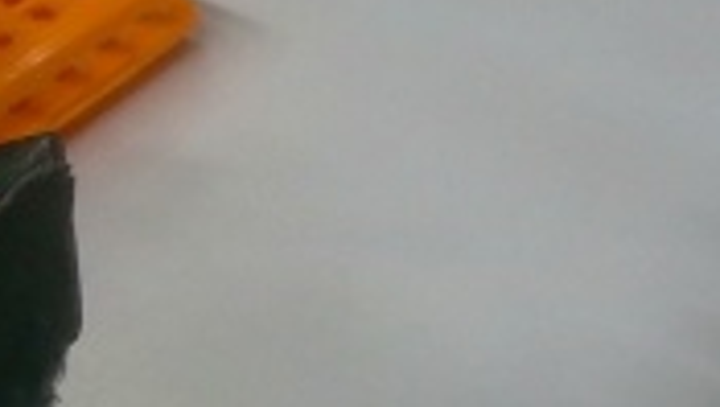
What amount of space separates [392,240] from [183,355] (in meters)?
0.077

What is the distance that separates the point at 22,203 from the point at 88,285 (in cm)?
24.1

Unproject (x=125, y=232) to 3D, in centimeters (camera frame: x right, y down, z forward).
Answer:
(-8.2, 1.0, 32.3)

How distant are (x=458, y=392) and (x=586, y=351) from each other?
1.56 inches

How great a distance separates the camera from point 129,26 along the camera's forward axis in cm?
36.3

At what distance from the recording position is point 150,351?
0.944ft

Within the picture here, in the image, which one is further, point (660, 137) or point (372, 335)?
point (660, 137)

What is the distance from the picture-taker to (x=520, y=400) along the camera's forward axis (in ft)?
0.844

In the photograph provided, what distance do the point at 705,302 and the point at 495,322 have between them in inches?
2.53

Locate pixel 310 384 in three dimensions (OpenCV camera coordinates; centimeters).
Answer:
(-1.4, 5.3, 27.2)

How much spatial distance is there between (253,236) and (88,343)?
62 mm

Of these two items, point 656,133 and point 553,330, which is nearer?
point 553,330

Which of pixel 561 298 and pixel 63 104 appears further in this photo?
pixel 63 104

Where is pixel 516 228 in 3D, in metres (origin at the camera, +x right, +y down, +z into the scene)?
(0.053, 0.008, 0.300)

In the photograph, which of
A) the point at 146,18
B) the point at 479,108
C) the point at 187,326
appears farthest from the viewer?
the point at 146,18

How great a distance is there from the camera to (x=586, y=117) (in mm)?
332

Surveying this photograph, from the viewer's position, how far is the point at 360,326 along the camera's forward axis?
28.3 cm

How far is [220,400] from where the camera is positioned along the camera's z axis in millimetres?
272

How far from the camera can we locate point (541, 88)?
0.346 meters

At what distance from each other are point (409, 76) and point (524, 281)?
0.113 metres

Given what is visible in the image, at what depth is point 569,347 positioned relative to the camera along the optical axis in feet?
0.874

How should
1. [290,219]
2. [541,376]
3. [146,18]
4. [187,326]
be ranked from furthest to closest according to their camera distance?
[146,18], [290,219], [187,326], [541,376]

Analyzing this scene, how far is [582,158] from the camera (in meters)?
0.318
